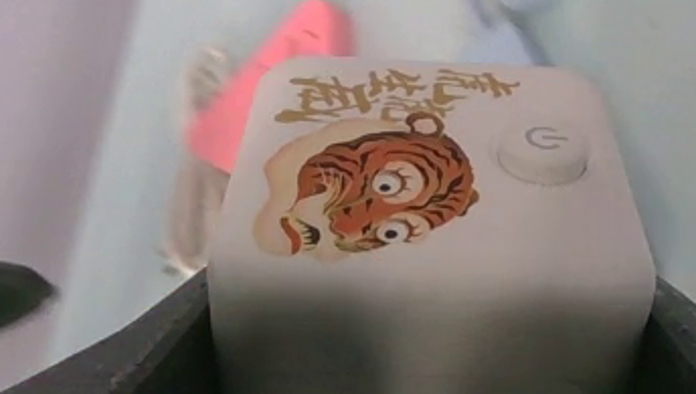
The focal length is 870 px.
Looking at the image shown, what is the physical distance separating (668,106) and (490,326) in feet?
1.17

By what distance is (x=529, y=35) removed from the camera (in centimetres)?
49.1

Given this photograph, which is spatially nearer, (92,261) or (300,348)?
(300,348)

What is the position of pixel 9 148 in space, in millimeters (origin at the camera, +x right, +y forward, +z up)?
(-293, 788, 43)

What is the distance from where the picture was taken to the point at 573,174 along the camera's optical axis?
115 mm

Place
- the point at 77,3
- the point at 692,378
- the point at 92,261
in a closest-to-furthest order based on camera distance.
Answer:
the point at 692,378 < the point at 92,261 < the point at 77,3

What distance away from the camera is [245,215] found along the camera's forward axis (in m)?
0.11

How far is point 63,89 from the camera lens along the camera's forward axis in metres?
0.82

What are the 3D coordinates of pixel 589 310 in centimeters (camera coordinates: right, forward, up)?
(2.9, 10.3, -1.4)

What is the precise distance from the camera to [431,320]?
105 millimetres

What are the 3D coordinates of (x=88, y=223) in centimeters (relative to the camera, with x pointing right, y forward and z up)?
(-21.6, 75.7, -2.2)

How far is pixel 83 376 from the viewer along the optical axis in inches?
3.82

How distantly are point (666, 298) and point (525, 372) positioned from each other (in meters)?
0.03

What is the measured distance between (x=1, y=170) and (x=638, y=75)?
0.57 m

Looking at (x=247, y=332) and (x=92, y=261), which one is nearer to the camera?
(x=247, y=332)

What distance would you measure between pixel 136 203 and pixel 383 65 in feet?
1.98

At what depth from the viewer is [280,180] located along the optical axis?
0.383ft

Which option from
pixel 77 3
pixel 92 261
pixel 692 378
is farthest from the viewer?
pixel 77 3

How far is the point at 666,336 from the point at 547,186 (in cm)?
2.4

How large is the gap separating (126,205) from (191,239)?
0.481 ft

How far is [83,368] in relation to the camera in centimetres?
10.0

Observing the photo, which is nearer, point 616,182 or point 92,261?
point 616,182

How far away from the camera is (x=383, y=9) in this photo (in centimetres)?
57.5
